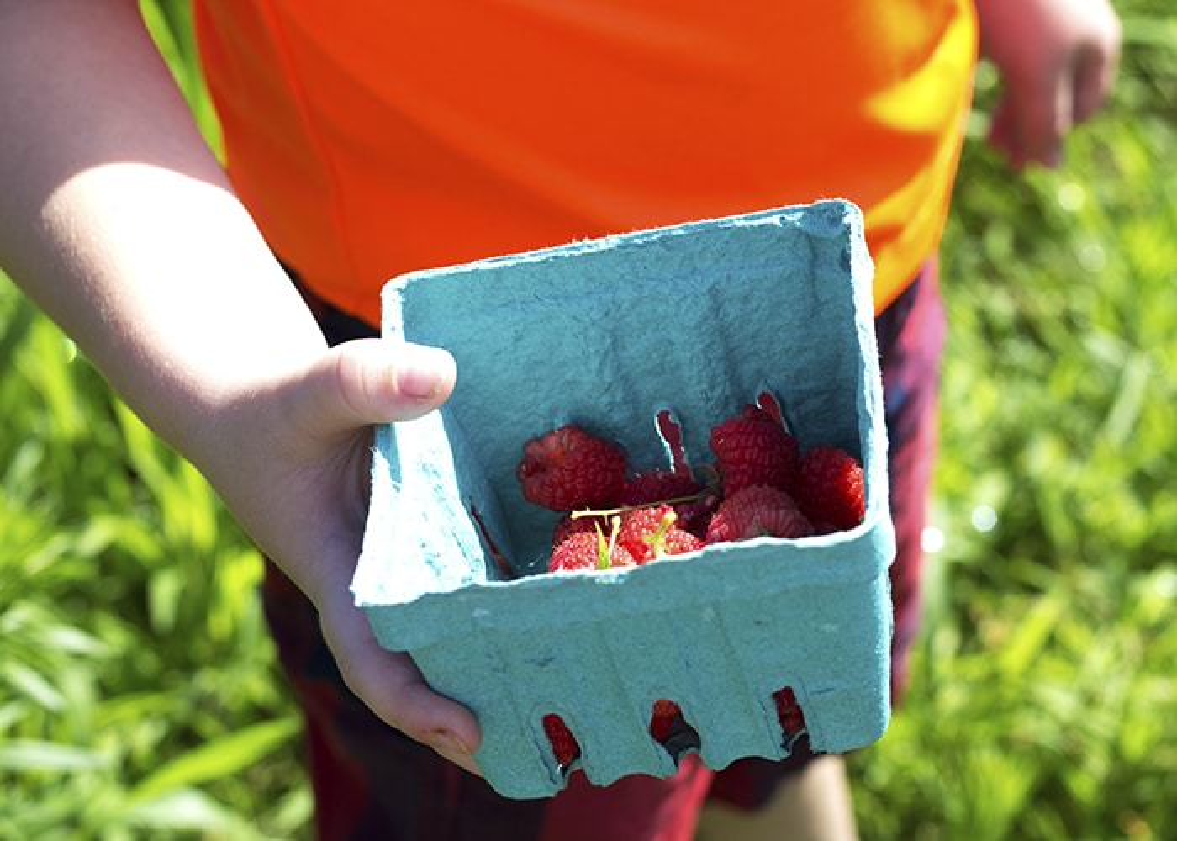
how far is it the raspberry at (572, 470) to the berry basket at (616, 387)
(Unit: inches) Format: JSON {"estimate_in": 1.0}
Find the depth of the raspberry at (572, 470). (Unit: inches) Format: JSON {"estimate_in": 20.8}
How broad is the berry basket in inches? Format: JSON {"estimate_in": 4.3}
What gripper opening do I need for the raspberry at (572, 470) in inches? Format: JSON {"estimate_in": 0.7}
